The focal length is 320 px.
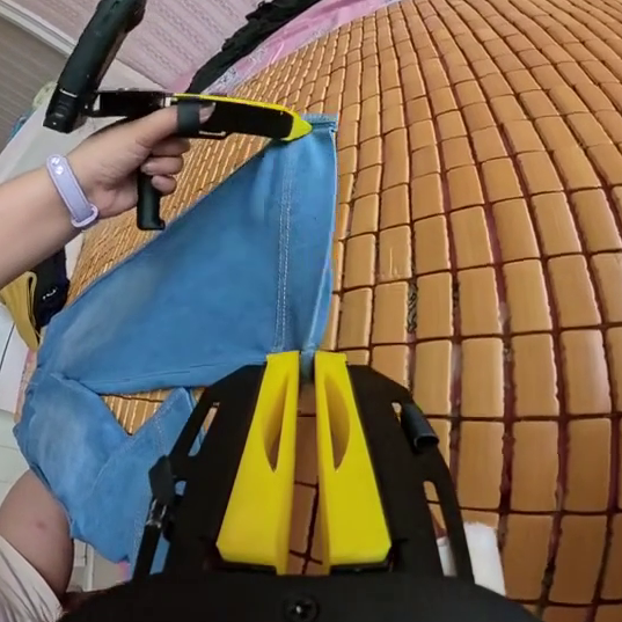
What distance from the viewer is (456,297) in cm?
16.9

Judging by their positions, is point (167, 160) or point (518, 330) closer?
point (518, 330)

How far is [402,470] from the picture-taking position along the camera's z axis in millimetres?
69

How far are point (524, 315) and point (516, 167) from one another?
4.17 inches

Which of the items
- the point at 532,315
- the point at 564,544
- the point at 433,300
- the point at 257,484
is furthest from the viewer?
the point at 433,300

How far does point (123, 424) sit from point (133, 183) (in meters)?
0.264

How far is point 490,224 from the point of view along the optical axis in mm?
174

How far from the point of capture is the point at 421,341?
0.557 ft

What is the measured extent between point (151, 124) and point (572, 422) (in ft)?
1.006

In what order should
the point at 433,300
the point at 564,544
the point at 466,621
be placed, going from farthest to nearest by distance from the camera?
the point at 433,300, the point at 564,544, the point at 466,621

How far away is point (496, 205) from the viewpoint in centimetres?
17.6

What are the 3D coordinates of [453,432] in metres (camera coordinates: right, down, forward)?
(0.068, 0.056, 0.139)

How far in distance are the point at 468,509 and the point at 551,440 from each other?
4.8cm

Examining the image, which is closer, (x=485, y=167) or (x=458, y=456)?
(x=458, y=456)

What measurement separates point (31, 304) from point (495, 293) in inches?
44.96

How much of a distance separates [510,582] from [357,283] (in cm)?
18.6

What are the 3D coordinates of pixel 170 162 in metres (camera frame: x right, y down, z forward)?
(-0.111, -0.122, 0.236)

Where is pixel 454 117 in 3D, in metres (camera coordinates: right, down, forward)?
(0.117, -0.162, 0.231)

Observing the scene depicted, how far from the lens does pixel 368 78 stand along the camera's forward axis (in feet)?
1.111

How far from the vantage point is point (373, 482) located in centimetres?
6.7

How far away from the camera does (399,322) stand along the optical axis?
182 mm

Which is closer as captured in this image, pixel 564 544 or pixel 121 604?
pixel 121 604

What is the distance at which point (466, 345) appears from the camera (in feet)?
0.502
